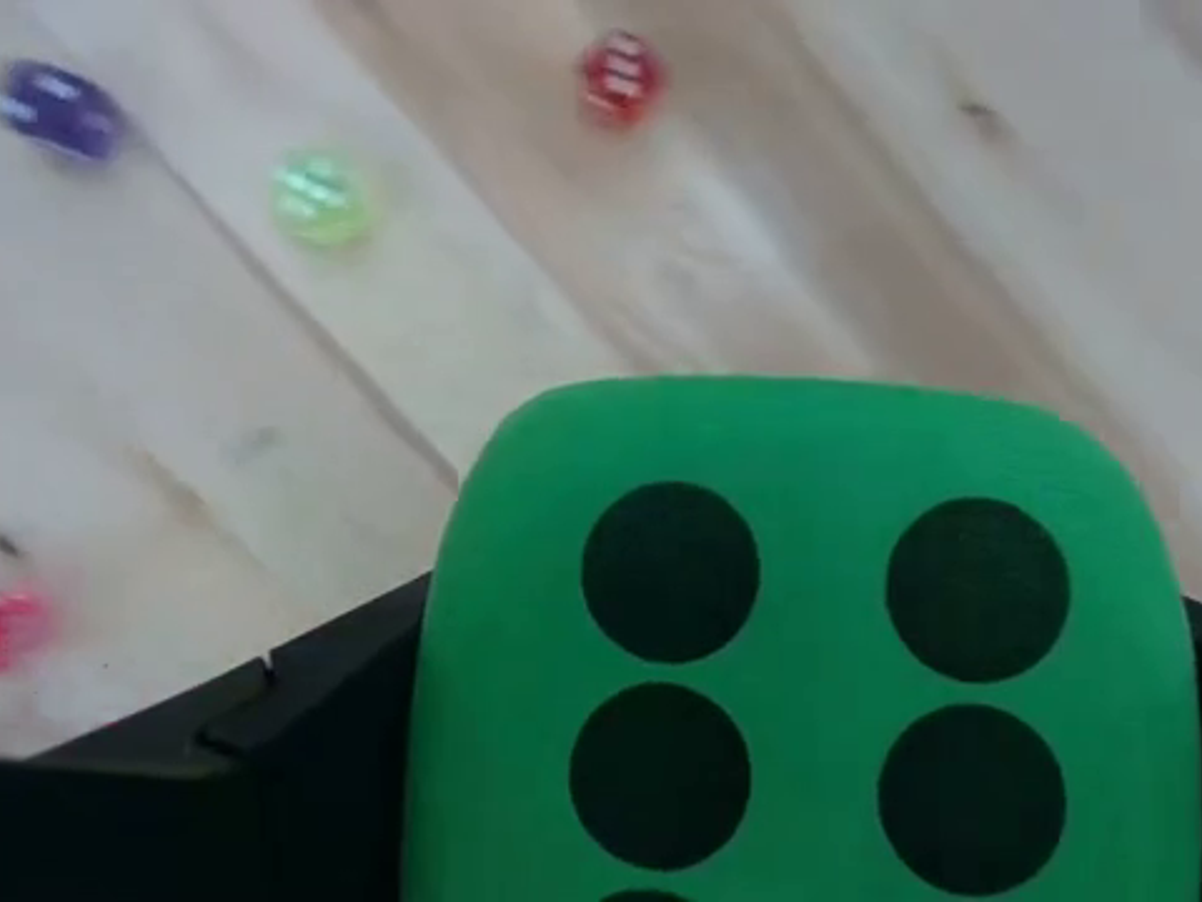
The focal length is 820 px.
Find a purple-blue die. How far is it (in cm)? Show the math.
Position in the image: (56, 108)
Opposite edges: (42, 143), (72, 74)
Apparent span = √((72 - 42)² + (143 - 74)²) = 75 px
True span ≈ 1.4 cm
Distance from the camera = focal length · true span / apparent span = 820 · 1.4 / 75 = 15.3 cm
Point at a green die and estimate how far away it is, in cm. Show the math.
Position in the image: (807, 675)
Opposite edges: (424, 640), (1188, 640)
Apparent span = 1188 - 424 = 764 px
True span ≈ 7.2 cm
Distance from the camera = focal length · true span / apparent span = 820 · 7.2 / 764 = 7.7 cm
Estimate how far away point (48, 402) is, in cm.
16.7
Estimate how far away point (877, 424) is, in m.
0.075
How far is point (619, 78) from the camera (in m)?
0.169
